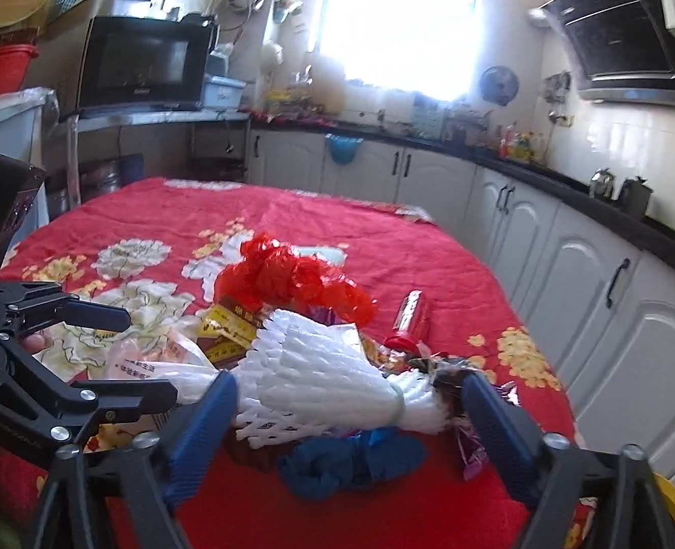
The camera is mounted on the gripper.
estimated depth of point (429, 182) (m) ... 1.60
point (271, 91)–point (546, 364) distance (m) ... 2.21
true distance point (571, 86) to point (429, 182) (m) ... 1.22
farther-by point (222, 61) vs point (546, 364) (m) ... 1.05
